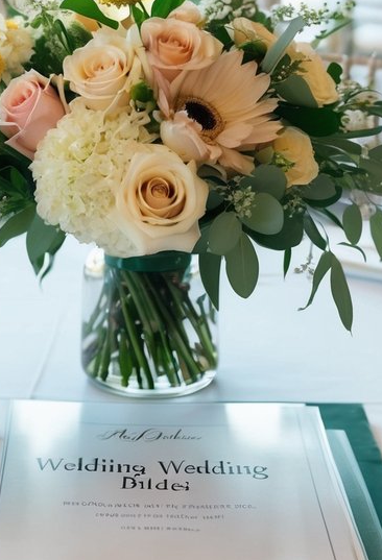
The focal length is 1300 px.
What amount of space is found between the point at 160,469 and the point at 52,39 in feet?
1.37

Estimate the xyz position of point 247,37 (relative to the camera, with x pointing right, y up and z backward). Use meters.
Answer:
(0.05, 0.22, -1.19)

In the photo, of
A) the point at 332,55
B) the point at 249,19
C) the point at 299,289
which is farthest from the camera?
the point at 332,55

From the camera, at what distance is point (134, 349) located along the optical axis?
4.38 ft

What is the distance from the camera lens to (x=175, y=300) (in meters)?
1.31

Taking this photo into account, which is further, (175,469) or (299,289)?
(299,289)

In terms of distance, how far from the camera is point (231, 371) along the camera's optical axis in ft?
4.68

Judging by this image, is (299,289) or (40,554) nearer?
(40,554)

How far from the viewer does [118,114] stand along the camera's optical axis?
1.14 meters

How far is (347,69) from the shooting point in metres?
2.32

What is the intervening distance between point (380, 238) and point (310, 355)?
9.8 inches

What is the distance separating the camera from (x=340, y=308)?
1208 mm

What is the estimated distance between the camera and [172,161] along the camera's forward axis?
3.62 feet

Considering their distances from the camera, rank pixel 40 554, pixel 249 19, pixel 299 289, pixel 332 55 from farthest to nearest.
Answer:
pixel 332 55 > pixel 299 289 > pixel 249 19 > pixel 40 554

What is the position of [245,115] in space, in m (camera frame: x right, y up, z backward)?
(0.05, 0.15, -1.16)

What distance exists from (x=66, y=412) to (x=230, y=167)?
0.28 meters

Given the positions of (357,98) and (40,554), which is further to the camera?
(357,98)

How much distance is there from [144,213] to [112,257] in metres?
0.20

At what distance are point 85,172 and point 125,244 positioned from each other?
3.0 inches

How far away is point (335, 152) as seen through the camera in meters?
1.25

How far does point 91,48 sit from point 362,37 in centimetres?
430

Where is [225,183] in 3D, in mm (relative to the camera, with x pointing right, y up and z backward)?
(32, 87, -1176)

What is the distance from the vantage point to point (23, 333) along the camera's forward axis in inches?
60.3
